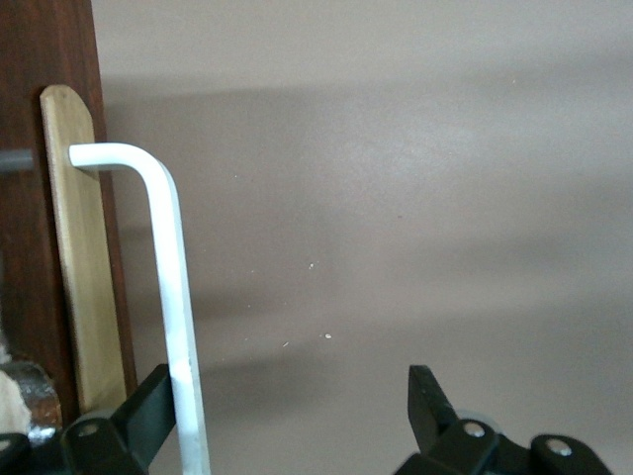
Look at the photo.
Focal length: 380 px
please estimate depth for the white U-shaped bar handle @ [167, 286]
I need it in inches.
It's 5.2 in away.
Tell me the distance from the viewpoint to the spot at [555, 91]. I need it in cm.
It's roughly 29.7 cm from the lens.
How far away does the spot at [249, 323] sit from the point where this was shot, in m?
The spot at [249, 323] sits about 0.287 m away.
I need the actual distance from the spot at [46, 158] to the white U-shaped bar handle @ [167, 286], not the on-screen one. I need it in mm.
62 mm
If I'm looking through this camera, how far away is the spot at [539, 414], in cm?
That's 30.5 cm.
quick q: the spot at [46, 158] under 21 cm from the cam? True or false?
True.
